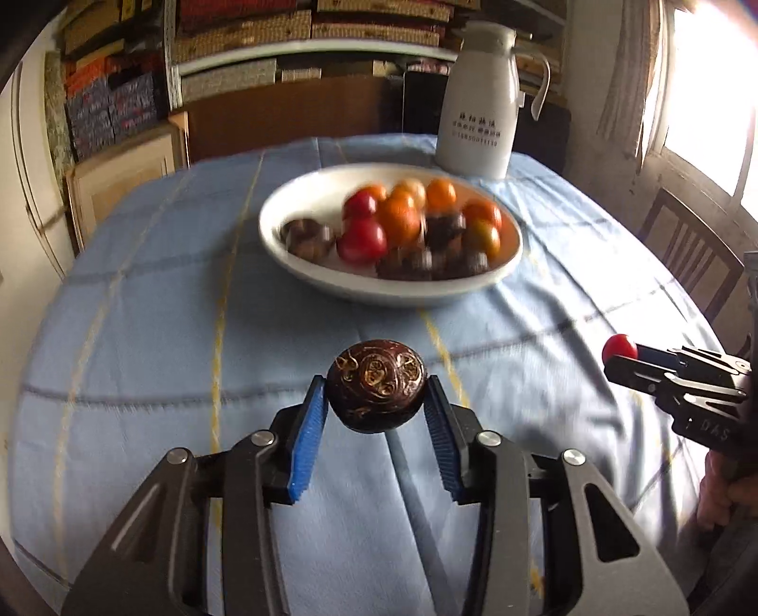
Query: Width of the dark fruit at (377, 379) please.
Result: about 3.9 centimetres
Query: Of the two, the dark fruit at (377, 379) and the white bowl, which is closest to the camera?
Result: the dark fruit
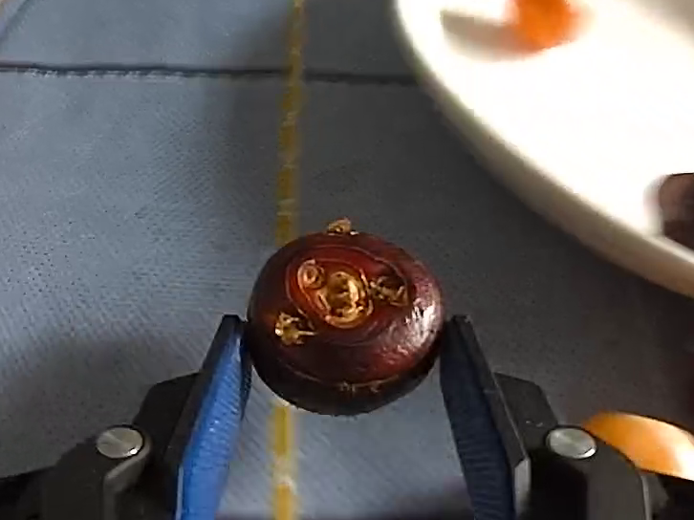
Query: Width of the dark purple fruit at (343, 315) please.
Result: about 3.8 centimetres
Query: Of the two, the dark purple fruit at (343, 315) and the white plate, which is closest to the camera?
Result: the dark purple fruit
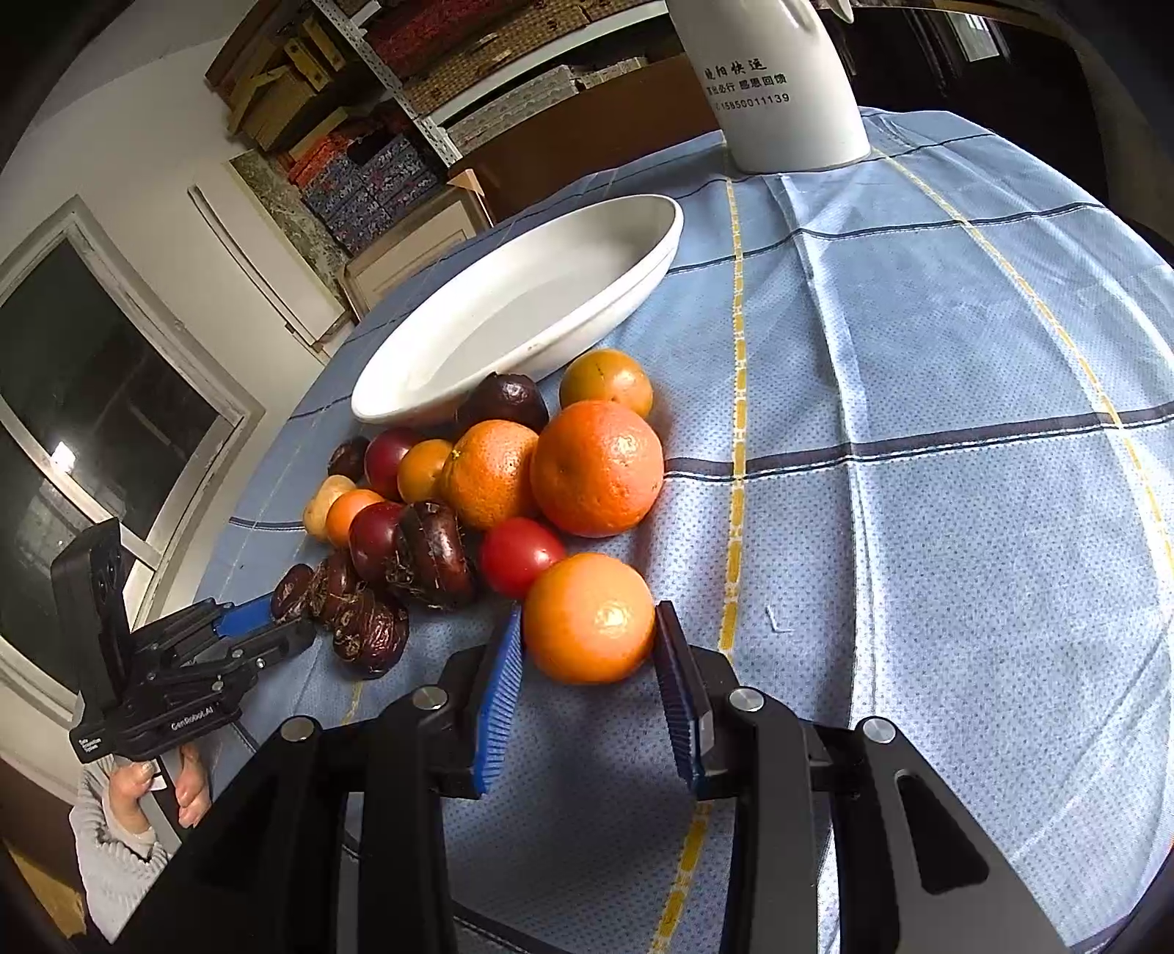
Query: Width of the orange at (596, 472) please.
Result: about 4.3 centimetres
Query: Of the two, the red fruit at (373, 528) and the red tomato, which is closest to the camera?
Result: the red tomato
